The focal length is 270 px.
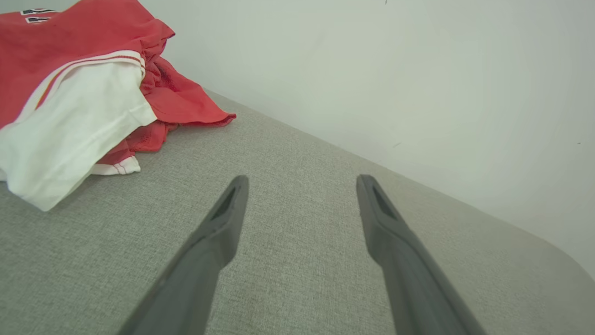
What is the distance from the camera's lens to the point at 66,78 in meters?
0.215

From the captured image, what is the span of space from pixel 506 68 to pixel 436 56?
0.151 meters

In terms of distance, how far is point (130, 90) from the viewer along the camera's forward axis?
23.4 cm

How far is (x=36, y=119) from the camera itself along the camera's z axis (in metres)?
0.181

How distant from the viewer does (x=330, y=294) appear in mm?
223

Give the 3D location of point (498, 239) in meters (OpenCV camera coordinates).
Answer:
(0.339, 0.121, 0.435)

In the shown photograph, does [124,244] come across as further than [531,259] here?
No

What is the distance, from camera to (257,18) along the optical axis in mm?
537

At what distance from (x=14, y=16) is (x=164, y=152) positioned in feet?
0.582

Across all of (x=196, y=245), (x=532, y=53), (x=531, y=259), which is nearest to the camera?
(x=196, y=245)

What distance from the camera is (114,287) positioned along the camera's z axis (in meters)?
0.171

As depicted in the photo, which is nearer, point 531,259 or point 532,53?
point 531,259

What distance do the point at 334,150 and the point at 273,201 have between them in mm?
210

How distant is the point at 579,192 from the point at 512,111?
33.3 cm

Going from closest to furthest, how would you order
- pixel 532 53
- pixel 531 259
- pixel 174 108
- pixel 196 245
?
1. pixel 196 245
2. pixel 174 108
3. pixel 531 259
4. pixel 532 53

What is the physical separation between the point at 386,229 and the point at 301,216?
0.671ft

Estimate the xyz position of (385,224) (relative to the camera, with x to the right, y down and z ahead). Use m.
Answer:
(0.027, 0.017, 0.081)

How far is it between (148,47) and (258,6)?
1.092 feet

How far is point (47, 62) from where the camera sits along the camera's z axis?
0.230 metres

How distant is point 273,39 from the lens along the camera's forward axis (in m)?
0.553

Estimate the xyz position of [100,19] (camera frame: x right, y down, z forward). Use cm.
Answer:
(-18.6, -14.0, 24.8)

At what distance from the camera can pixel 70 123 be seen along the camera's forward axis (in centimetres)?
19.1

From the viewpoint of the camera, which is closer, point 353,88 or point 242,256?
point 242,256
